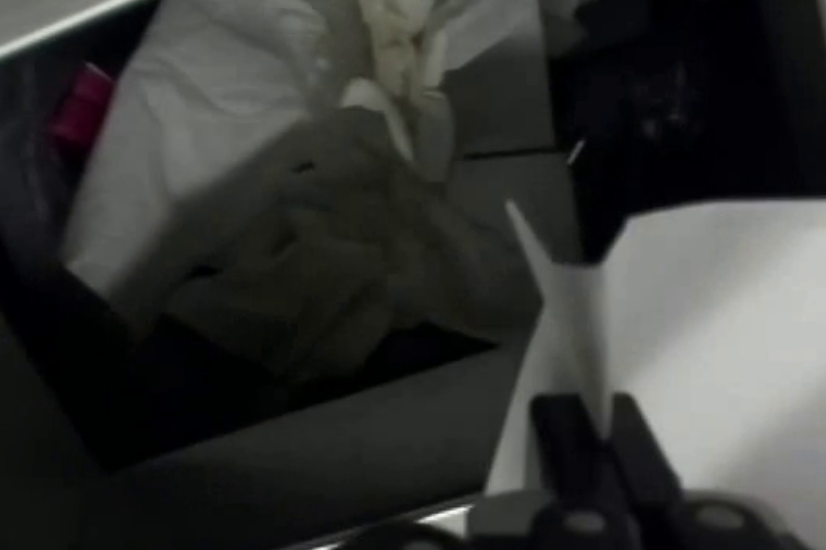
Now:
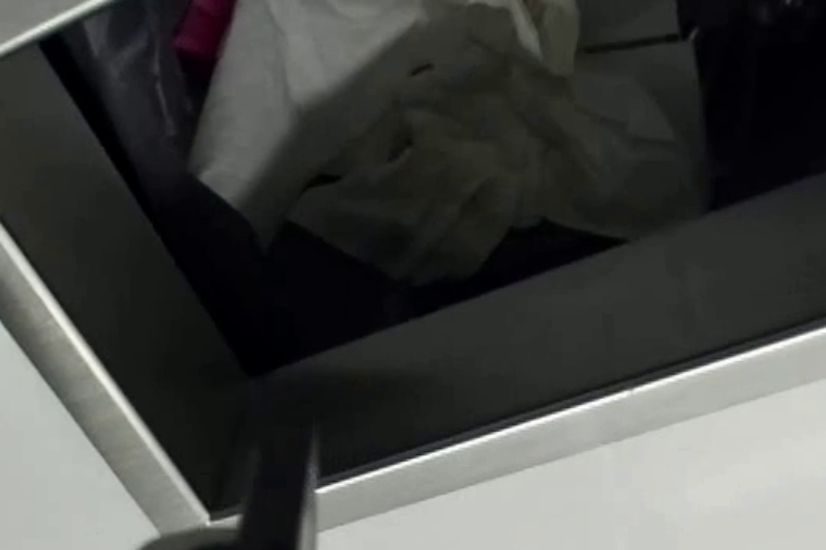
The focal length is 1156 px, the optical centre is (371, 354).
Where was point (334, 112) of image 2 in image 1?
[214, 206]
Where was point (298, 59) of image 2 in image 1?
[176, 152]
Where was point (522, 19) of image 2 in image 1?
[396, 125]
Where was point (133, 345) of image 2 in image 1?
out of view
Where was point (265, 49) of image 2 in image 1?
[142, 141]
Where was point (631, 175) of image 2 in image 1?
[507, 281]
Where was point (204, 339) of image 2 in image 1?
[52, 433]
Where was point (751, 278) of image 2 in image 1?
hidden
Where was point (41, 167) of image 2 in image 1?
out of view
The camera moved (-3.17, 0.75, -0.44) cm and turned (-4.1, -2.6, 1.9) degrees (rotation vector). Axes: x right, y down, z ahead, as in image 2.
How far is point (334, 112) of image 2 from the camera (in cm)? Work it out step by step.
In image 1: (214, 206)
Lens distortion: small
With the camera's turn undone = (214, 206) rotated by (4.1, 2.6, -1.9) degrees = (259, 126)
Shift in x = 259 − 334 = -75 px
Pixels from centre = 259 − 371 = -112 px
Depth = (focal length × move right − pixels from centre × move ahead) / shift = (1156 × (-3.17) − (-112) × (-0.44)) / (-75) = (-3664.52 − 49.28) / (-75) = -3713.8 / (-75) = 49.5 cm
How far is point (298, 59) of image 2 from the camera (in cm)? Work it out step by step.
In image 1: (176, 152)
Lens distortion: small
With the camera's turn undone = (176, 152) rotated by (4.1, 2.6, -1.9) degrees = (219, 73)
Shift in x = 219 − 298 = -79 px
Pixels from centre = 219 − 371 = -152 px
Depth = (focal length × move right − pixels from centre × move ahead) / shift = (1156 × (-3.17) − (-152) × (-0.44)) / (-79) = (-3664.52 − 66.88) / (-79) = -3731.4 / (-79) = 47.2 cm
